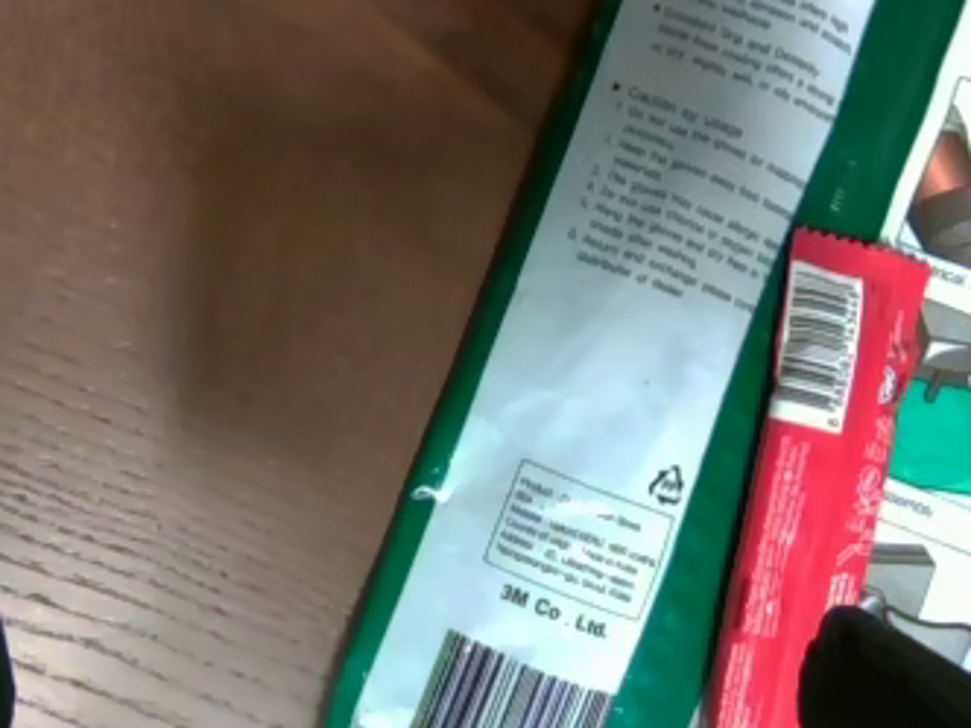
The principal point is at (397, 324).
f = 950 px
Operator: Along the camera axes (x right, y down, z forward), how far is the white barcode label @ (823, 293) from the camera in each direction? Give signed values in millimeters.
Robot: (87, -6, 195)
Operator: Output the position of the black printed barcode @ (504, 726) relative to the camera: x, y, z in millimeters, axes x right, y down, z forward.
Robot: (21, 81, 191)
